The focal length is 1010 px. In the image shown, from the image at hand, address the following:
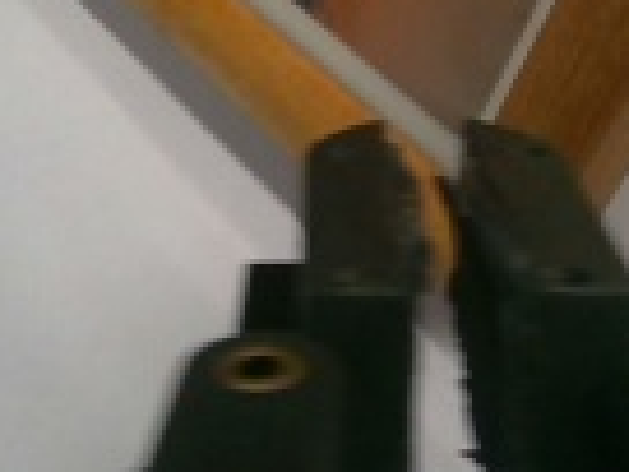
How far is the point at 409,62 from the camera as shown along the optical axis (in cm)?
12.2

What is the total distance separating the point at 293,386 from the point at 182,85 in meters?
0.11

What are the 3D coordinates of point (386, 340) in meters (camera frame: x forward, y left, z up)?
(0.073, -0.005, -0.007)

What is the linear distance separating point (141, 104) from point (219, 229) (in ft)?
0.10

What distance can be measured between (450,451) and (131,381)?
0.05 m

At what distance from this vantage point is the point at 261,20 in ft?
0.50

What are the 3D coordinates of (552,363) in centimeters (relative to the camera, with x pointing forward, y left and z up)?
(7.3, -1.7, -0.9)

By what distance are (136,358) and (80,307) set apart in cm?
1.2

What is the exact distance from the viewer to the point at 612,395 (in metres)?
0.07

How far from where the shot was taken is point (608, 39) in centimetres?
10.4

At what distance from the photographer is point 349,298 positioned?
7.3cm

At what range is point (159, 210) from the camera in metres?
0.16

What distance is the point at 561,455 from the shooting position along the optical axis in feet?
0.24

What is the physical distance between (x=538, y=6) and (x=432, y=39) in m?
0.01

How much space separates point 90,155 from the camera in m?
0.17

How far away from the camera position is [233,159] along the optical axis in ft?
0.54

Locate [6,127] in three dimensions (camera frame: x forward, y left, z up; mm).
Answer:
(169, 52, 18)
